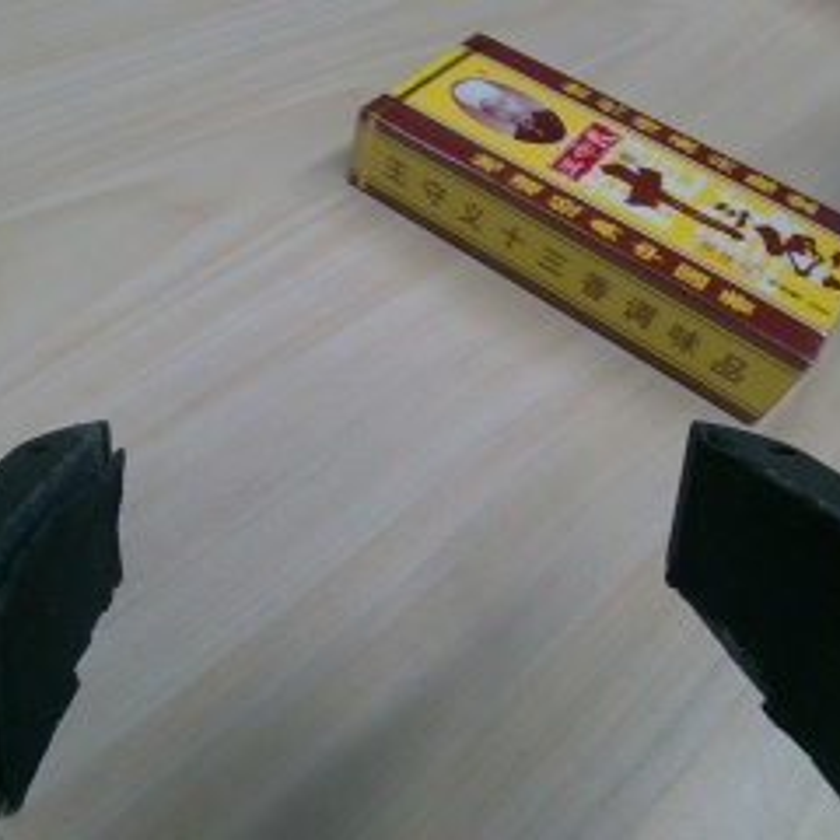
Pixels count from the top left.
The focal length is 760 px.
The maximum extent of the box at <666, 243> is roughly 11.8 centimeters.
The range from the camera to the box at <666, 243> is 17.5 centimeters.
